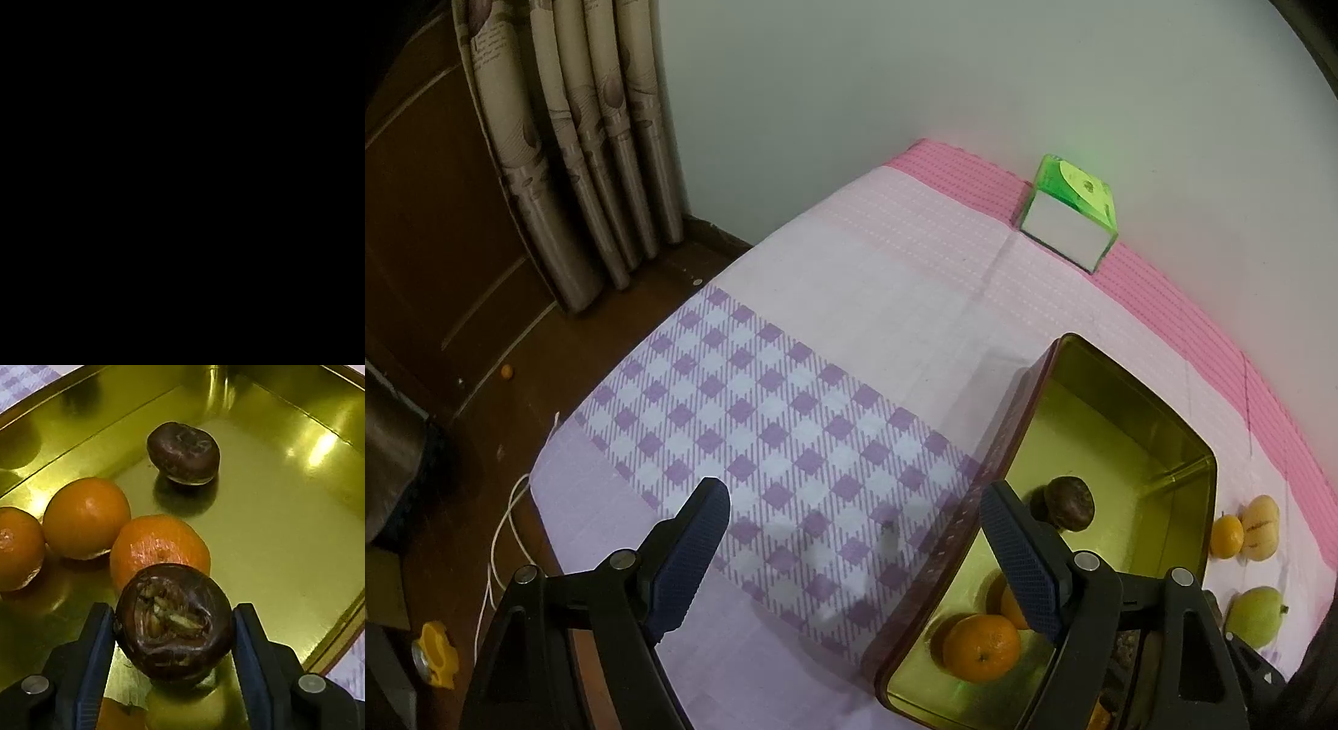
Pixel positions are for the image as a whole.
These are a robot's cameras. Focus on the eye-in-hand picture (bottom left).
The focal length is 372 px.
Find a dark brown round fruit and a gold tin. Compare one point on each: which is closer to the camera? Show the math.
Dark brown round fruit: pixel (171, 653), depth ~ 9.9 cm
Gold tin: pixel (294, 382), depth ~ 21.0 cm
Depths: 9.9 < 21.0
Answer: dark brown round fruit
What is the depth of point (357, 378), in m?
0.171
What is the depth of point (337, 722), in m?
0.061
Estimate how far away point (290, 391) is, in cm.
21.8
